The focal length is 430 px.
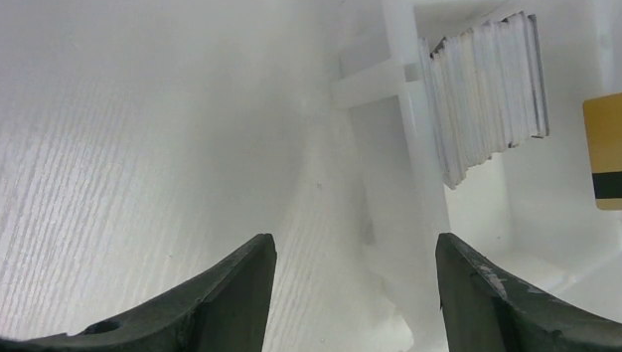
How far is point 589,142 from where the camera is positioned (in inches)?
7.44

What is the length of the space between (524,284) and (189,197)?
16.3 cm

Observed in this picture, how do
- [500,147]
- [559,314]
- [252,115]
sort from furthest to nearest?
[252,115] → [500,147] → [559,314]

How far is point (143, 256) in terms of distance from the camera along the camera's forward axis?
209 mm

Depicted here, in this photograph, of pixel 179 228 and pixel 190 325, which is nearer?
pixel 190 325

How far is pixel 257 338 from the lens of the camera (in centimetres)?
12.5

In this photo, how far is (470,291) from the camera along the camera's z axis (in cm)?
9.9

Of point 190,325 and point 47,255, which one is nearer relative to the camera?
point 190,325

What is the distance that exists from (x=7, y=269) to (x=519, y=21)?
9.54 inches

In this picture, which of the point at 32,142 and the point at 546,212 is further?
the point at 546,212

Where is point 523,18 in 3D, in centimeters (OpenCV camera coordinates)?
(9.2, -6.9, 17.8)

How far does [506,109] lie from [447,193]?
89 mm

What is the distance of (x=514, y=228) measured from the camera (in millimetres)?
274

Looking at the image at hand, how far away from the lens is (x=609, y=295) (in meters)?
0.308

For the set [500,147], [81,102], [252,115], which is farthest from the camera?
[252,115]

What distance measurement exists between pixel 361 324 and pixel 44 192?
17.0 cm

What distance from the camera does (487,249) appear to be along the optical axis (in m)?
0.269

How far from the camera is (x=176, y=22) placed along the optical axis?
0.689 ft

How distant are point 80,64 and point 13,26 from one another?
0.027 meters

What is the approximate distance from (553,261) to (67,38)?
27.7 cm

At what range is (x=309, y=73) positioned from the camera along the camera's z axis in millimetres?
230

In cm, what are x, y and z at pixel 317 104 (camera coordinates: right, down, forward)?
(0.4, -3.8, 23.1)

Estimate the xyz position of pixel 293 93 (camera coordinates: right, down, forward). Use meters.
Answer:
(-0.008, -0.043, 0.228)
